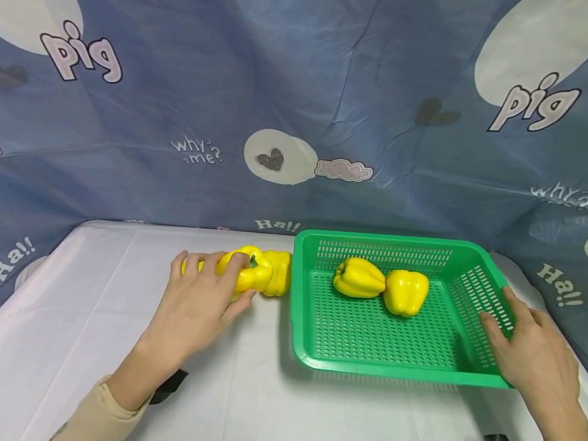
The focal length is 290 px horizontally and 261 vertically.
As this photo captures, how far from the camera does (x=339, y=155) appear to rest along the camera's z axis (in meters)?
0.45

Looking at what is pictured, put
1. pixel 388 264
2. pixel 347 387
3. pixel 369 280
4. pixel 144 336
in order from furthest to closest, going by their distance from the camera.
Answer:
pixel 388 264 > pixel 369 280 > pixel 347 387 > pixel 144 336

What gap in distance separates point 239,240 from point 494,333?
0.49 meters

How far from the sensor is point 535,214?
569mm

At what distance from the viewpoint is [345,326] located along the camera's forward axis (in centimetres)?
53.5

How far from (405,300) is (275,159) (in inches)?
13.58

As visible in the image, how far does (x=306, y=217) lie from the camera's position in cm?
63.1

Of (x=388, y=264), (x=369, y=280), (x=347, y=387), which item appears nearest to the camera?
(x=347, y=387)

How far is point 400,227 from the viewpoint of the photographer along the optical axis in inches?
24.97

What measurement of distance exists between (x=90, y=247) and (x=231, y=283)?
43.2cm

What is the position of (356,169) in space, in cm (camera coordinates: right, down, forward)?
(9.7, -9.0, 47.5)

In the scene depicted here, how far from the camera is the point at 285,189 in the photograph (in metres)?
0.56

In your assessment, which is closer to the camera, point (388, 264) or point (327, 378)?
point (327, 378)

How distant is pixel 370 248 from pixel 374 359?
230mm

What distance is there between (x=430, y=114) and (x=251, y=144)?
0.849 feet

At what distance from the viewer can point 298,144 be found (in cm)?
44.7

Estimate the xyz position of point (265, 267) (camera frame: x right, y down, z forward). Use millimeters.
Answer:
(-41, 75, 416)

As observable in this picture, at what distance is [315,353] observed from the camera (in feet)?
1.62

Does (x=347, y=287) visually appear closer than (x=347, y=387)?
No

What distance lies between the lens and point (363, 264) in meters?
0.55

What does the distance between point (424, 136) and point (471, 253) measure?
261mm

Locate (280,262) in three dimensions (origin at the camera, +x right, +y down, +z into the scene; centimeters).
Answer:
(-2.6, 8.7, 54.5)
